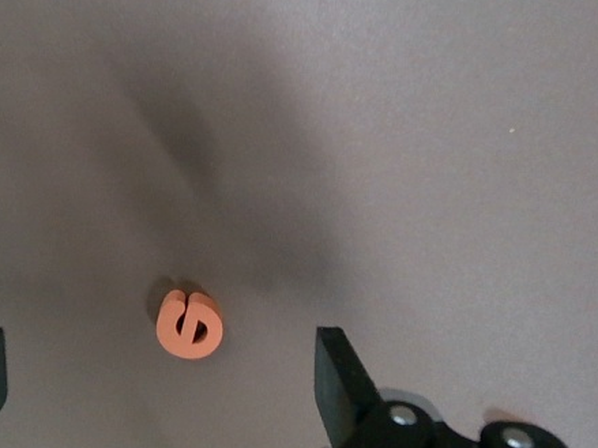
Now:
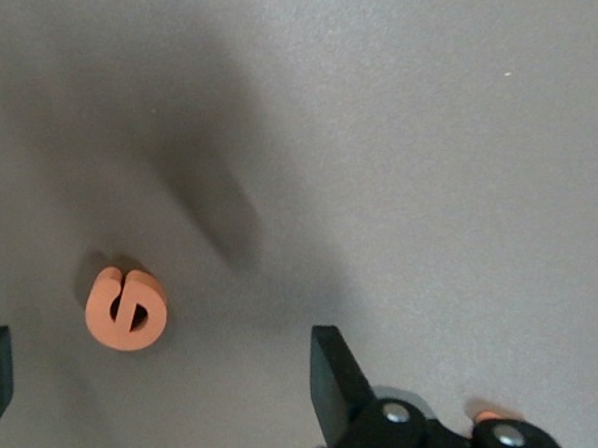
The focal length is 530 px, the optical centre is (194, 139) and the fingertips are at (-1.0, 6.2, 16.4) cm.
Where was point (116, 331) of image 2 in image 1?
[181, 343]
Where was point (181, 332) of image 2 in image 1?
[235, 344]
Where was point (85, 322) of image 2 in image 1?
[156, 335]
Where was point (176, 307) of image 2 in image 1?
[230, 323]
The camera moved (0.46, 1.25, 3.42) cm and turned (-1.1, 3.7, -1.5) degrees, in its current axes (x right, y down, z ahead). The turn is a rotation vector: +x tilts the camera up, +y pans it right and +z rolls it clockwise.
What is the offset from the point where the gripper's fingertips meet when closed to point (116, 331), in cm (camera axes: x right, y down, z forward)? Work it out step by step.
Same point in image 1: (181, 343)
Lens distortion: small
Corrected for the turn = (181, 343) rotated by (1.1, -3.7, 1.5) degrees = (142, 331)
Shift in x = 142 − 116 = 26 px
Pixels from centre = 142 − 194 = -52 px
Depth = (focal length × move right − pixels from centre × move ahead) / shift = (530 × 0.46 − (-52) × 3.42) / 26 = (243.8 − (-177.84)) / 26 = 421.64 / 26 = 16.2 cm
Right of the camera = (x − centre x) × depth / focal length = (116 − 194) × 16.2 / 530 = -2.4 cm
Down from the camera = (y − centre y) × depth / focal length = (331 − 139) × 16.2 / 530 = 5.9 cm
From the fingertips = (right, down, depth) − fingertips = (-2.4, 5.9, 16.2) − (-1.0, 6.2, 16.4) = (-1.4, -0.3, -0.2) cm
If I closed now, would that point be between the fingertips? yes
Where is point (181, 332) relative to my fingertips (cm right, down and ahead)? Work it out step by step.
Same point in image 1: (235, 344)
Lens distortion: small
Corrected for the turn = (235, 344) rotated by (1.1, -3.7, 1.5) degrees = (195, 332)
Shift in x = 195 − 181 = 14 px
Pixels from centre = 195 − 194 = 1 px
Depth = (focal length × move right − pixels from centre × move ahead) / shift = (530 × 0.46 − 1 × 3.42) / 14 = (243.8 − 3.42) / 14 = 240.38 / 14 = 17.2 cm
Right of the camera = (x − centre x) × depth / focal length = (181 − 194) × 17.2 / 530 = -0.4 cm
Down from the camera = (y − centre y) × depth / focal length = (332 − 139) × 17.2 / 530 = 6.3 cm
From the fingertips = (right, down, depth) − fingertips = (-0.4, 6.3, 17.2) − (-1.0, 6.2, 16.4) = (0.6, 0.1, 0.8) cm
If I closed now, would that point be between the fingertips? maybe
